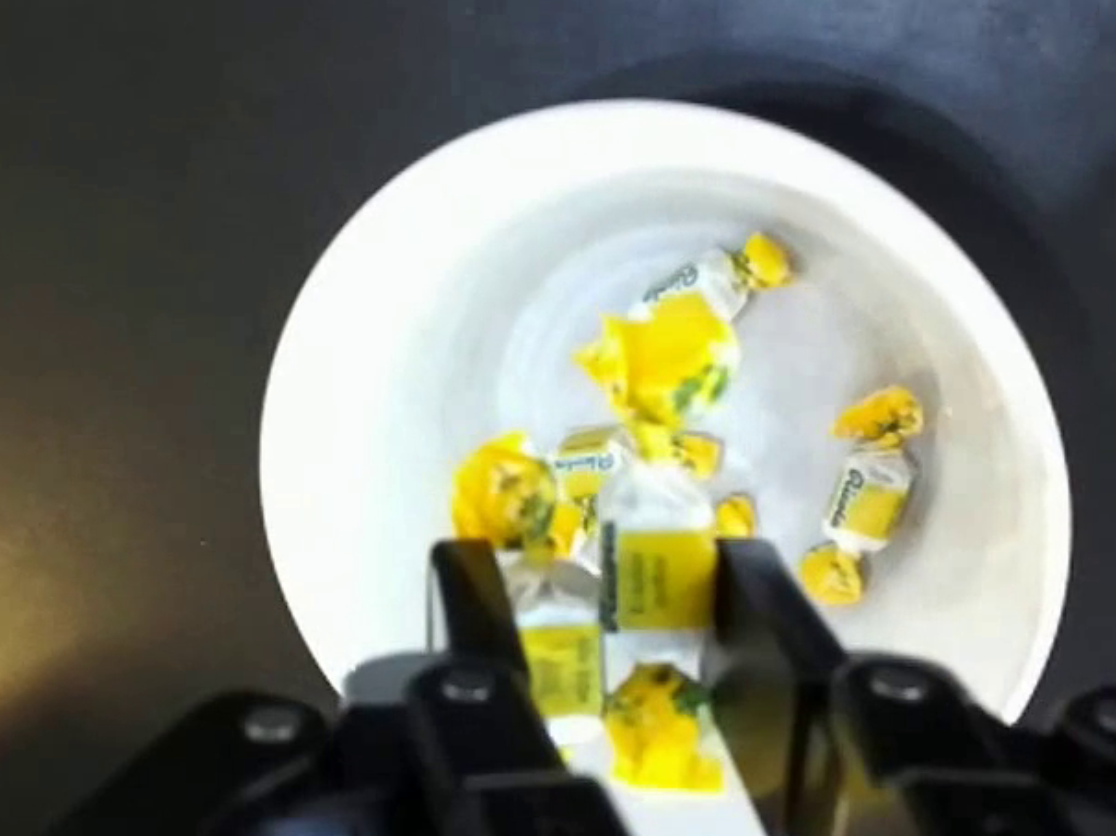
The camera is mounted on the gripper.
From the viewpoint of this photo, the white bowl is 311 millimetres away.
